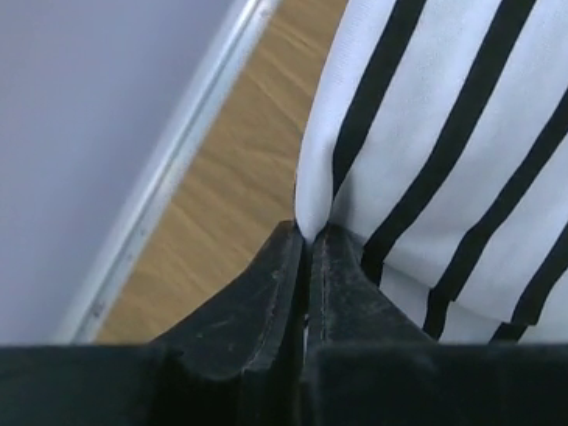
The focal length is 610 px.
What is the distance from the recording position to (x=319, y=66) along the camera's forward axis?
193 mm

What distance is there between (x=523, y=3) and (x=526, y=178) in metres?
0.04

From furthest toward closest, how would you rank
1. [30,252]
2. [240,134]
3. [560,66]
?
[30,252] > [240,134] > [560,66]

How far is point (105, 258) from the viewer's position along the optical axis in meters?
0.27

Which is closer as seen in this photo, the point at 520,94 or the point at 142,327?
the point at 520,94

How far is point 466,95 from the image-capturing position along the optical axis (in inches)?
4.93

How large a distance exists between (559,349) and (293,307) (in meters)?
0.06

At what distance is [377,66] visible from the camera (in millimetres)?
130

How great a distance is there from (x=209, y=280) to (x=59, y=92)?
98mm

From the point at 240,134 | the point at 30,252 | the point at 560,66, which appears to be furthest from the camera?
the point at 30,252

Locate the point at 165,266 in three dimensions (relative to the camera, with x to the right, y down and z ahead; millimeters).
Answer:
(-43, 19, 231)

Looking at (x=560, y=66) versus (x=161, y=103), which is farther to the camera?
(x=161, y=103)

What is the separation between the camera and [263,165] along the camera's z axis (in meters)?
0.21

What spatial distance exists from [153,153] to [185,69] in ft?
0.13

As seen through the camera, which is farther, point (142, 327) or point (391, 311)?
point (142, 327)

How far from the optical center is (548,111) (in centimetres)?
12.2

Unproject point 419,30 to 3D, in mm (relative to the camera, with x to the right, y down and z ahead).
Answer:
(29, -39, 126)

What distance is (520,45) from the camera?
0.12 meters

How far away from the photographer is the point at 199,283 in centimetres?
22.0

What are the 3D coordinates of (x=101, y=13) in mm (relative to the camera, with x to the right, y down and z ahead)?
(-70, -77, 234)

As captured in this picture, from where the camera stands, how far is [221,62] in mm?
243
